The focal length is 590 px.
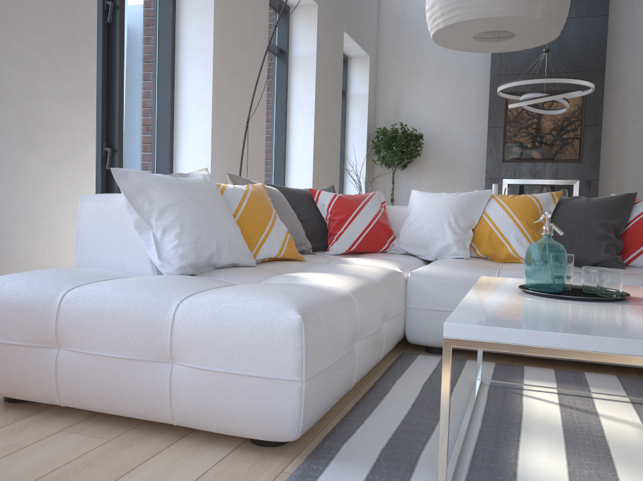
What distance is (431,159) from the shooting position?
9.09 m

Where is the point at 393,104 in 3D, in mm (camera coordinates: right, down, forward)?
(1117, -2123, 9256)

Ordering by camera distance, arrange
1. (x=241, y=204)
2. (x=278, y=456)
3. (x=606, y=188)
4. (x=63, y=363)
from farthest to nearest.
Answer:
(x=606, y=188) → (x=241, y=204) → (x=63, y=363) → (x=278, y=456)

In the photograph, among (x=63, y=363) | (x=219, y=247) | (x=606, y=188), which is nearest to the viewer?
(x=63, y=363)

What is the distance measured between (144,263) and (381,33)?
7.86 meters

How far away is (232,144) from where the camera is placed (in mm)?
4979

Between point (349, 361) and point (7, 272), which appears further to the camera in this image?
point (7, 272)

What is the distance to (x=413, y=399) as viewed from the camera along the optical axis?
214 centimetres

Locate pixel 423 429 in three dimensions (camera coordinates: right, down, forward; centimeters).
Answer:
(32, 59, 185)

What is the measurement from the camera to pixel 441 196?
3.53 m

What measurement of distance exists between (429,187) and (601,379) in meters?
6.80

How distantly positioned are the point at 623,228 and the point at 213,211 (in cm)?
218

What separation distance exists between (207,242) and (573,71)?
7.33m

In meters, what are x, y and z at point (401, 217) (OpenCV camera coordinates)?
(0.51, -0.15, 3.76)

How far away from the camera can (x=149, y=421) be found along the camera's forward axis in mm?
1885

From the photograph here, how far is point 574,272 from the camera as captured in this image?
2.78 metres

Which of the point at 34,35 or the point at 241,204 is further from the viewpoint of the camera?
the point at 34,35

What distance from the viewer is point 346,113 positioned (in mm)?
9038

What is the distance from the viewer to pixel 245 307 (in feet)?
5.46

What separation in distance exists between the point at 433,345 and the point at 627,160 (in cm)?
672

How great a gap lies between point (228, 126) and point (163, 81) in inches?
23.9

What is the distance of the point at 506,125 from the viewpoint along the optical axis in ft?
27.5
